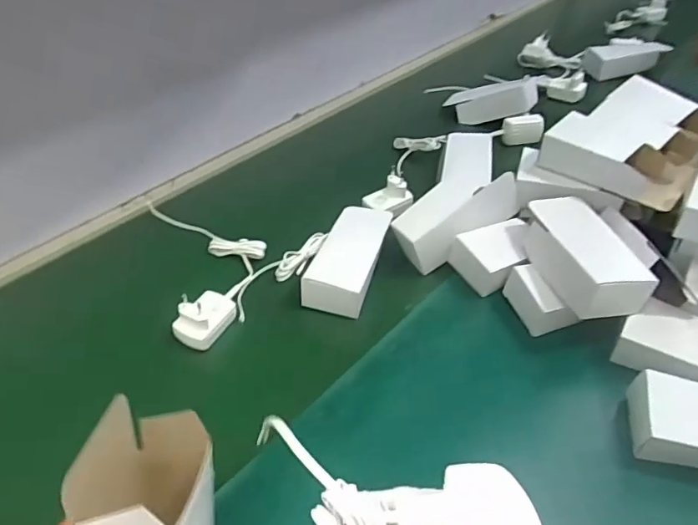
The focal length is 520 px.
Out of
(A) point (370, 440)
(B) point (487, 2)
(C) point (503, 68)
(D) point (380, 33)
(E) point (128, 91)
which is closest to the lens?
(A) point (370, 440)

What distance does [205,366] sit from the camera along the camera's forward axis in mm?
564

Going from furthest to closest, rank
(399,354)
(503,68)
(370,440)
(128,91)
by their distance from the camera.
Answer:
1. (503,68)
2. (128,91)
3. (399,354)
4. (370,440)

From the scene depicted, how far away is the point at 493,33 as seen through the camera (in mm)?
1280

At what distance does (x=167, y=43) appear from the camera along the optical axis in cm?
79.8

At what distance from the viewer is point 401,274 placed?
0.621m

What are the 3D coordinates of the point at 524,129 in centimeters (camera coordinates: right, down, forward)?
(27.1, -20.4, 80.6)

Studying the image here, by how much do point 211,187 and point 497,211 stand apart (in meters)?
0.426

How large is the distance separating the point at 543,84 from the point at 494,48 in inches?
12.43

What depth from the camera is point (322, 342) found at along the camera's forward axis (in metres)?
0.562

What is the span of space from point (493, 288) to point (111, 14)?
2.046ft

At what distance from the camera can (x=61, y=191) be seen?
75.1 cm

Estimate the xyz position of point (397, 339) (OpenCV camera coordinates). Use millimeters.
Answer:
(50, 80, 539)

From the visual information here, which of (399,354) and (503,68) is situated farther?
(503,68)

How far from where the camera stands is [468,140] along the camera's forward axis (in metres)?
0.757

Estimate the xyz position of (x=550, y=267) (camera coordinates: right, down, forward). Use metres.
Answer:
(0.203, 0.005, 0.524)

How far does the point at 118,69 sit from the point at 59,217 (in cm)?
23.1

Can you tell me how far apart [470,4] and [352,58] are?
429 millimetres

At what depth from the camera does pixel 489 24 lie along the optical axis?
130.8 centimetres

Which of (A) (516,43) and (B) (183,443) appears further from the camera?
(A) (516,43)

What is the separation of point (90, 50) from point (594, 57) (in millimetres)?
908

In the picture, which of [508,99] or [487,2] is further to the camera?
[487,2]

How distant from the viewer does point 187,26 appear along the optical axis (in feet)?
2.645
